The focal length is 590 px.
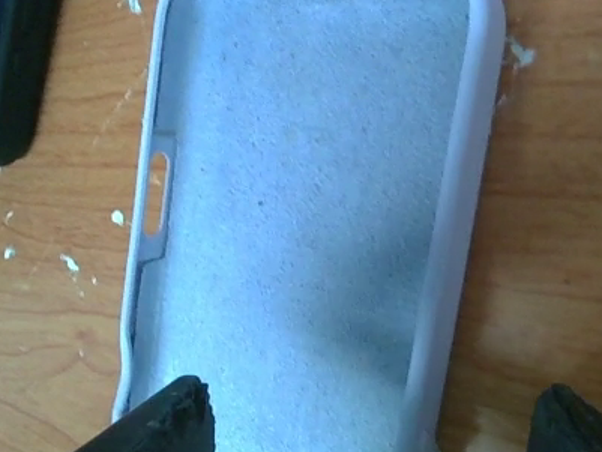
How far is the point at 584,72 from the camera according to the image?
8.8cm

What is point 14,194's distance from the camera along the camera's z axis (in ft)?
0.636

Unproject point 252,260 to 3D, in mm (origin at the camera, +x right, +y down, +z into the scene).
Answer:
(-10, 7, 126)

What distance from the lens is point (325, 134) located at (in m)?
0.114

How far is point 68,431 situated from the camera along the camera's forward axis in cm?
18.0

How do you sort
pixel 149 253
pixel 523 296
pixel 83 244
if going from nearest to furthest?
pixel 523 296 < pixel 149 253 < pixel 83 244

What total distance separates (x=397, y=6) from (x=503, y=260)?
49 mm

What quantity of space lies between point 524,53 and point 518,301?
0.042 metres

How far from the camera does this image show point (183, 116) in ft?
0.447

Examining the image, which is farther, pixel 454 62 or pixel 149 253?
pixel 149 253

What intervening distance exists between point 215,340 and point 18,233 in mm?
93

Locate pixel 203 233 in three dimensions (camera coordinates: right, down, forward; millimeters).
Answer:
(-21, 2, 135)

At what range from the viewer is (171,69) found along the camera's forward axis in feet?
0.437

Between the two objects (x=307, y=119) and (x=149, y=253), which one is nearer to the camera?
(x=307, y=119)

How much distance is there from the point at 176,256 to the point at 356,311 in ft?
0.163

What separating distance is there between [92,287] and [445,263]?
111 millimetres

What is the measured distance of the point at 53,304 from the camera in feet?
0.599

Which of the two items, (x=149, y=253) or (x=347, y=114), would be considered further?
(x=149, y=253)

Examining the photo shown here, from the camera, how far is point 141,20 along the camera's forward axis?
153 mm

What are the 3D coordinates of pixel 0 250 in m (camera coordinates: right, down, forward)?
(-0.096, 0.007, 0.200)

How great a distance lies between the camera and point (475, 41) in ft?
0.292

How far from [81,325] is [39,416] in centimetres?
3.8

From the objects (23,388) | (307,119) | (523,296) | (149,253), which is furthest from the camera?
(23,388)
